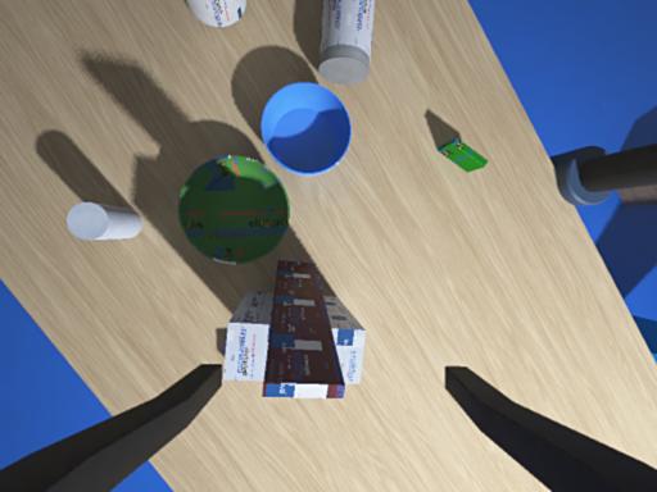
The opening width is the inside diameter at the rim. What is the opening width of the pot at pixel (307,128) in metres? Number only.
0.10
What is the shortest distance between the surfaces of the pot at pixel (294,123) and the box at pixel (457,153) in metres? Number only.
0.14
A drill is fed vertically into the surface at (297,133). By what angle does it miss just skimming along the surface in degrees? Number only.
90
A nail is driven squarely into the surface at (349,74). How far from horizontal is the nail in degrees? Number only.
0
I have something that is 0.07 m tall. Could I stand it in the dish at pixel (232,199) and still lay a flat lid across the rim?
nope
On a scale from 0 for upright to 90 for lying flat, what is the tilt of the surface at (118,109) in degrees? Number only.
90
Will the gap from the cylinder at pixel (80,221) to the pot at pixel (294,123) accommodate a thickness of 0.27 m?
nope
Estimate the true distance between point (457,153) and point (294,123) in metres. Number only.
0.22
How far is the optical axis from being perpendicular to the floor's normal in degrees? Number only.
81
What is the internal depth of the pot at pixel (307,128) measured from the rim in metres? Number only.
0.04
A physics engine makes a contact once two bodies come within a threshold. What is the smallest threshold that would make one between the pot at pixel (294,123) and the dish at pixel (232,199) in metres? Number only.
0.01
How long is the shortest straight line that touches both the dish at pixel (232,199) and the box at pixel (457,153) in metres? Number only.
0.23
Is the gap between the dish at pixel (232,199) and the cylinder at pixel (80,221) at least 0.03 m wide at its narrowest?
yep
